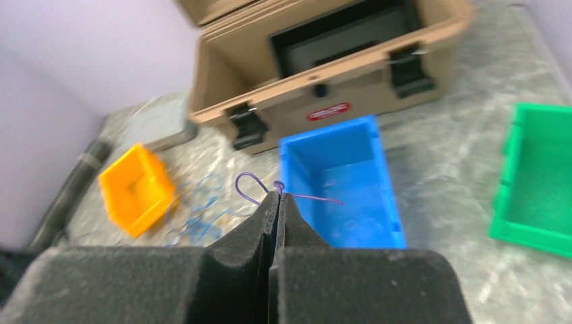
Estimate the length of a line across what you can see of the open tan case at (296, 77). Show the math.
Real size ≈ 44.8 cm
Opposite edges: (194, 77), (452, 77)
Apparent size = 452 - 194 = 258 px
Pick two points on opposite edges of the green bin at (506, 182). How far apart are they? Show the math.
Real size ≈ 18.4 cm
Opposite edges: (530, 247), (540, 104)
Apparent size = sqrt((540 - 530)^2 + (247 - 104)^2) = 143 px
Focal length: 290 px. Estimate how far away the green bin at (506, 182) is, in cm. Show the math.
Distance = focal length * real size / apparent size = 290 * 18.4 / 143 = 37.3 cm
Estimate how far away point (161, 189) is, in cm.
59.6
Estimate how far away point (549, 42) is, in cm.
51.7
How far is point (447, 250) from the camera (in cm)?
41.4
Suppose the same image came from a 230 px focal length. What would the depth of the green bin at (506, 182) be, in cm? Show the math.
Distance = focal length * real size / apparent size = 230 * 18.4 / 143 = 29.6 cm
